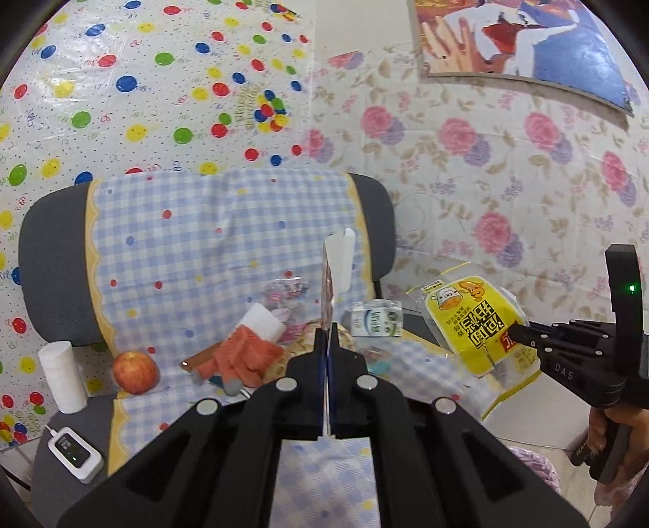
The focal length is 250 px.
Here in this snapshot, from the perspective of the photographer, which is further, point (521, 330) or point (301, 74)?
point (301, 74)

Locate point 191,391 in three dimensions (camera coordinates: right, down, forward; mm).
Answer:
(-206, 182, 320)

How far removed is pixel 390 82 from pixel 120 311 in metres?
0.888

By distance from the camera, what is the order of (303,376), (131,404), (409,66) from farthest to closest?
(409,66)
(131,404)
(303,376)

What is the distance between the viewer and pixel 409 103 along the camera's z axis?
0.575m

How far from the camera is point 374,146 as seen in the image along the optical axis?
68.5 centimetres

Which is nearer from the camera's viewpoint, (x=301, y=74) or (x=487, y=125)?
(x=487, y=125)

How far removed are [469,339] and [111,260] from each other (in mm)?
504

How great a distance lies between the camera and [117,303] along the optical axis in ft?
0.983

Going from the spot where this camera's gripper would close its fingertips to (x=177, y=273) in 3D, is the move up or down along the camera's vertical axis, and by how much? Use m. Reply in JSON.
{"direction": "up", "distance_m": 0.036}

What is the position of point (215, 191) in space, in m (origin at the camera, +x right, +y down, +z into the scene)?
(-0.192, -0.145, 0.396)

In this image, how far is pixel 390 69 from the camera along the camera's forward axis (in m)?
0.567

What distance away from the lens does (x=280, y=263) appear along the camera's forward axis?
47.2 centimetres

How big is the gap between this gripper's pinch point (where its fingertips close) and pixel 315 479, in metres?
0.182

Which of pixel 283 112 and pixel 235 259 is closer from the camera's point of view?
pixel 235 259

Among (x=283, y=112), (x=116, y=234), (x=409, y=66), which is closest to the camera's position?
(x=116, y=234)

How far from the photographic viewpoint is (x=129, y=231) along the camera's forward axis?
310 millimetres

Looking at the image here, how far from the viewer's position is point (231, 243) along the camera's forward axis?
417mm

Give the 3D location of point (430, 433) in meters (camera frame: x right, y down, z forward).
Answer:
(0.032, 0.047, 0.058)

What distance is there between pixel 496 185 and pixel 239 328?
66.7 cm

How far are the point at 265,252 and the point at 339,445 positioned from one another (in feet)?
1.129

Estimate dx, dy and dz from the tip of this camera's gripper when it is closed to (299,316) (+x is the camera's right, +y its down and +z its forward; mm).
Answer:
(-51, 53, 383)

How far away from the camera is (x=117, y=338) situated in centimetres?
30.6

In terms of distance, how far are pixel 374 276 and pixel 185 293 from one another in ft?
1.403

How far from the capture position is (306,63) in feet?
2.252

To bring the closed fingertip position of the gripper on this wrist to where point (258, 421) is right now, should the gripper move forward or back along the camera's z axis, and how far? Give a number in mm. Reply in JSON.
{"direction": "back", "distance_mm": 72}

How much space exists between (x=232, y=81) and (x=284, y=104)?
212mm
